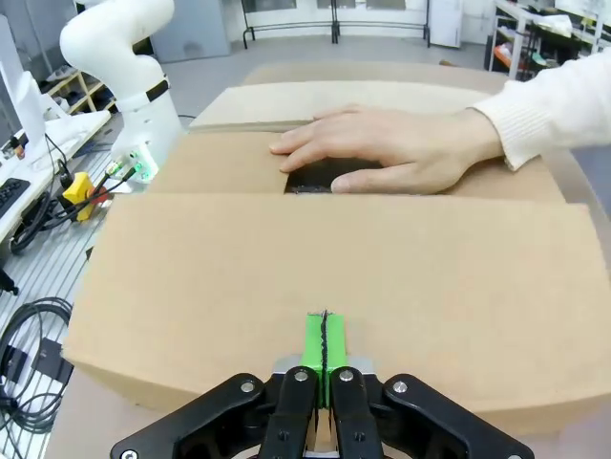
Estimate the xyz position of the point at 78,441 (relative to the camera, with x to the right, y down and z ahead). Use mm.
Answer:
(-206, 183, 226)

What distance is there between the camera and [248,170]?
11.03 inches

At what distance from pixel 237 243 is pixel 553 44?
9.349ft

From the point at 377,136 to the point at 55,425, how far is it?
0.39 metres

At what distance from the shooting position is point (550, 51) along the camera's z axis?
1877 mm

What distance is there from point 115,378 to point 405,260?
0.18 meters

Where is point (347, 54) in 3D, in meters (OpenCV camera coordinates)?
(0.383, -1.758, 2.994)

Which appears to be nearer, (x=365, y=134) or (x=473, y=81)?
(x=365, y=134)

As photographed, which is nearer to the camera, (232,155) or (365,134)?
(365,134)

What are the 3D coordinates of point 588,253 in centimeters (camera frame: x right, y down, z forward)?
(16.6, 0.9, 15.7)

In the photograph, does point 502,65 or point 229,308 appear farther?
point 502,65

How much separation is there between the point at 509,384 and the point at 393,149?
0.17 m

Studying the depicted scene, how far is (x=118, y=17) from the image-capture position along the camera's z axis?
426mm

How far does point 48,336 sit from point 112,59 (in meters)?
0.48

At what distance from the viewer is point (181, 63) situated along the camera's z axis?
3.39 meters

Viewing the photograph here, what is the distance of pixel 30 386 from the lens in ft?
1.30

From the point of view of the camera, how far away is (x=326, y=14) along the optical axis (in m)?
3.27

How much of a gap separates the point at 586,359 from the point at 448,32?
12.271 ft

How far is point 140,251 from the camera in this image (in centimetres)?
20.7

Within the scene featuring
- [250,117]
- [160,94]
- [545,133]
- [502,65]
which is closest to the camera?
[545,133]

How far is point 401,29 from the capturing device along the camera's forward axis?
10.590ft

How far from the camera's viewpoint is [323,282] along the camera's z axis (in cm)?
17.5

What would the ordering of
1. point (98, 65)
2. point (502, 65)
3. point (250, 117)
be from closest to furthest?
point (250, 117) < point (98, 65) < point (502, 65)
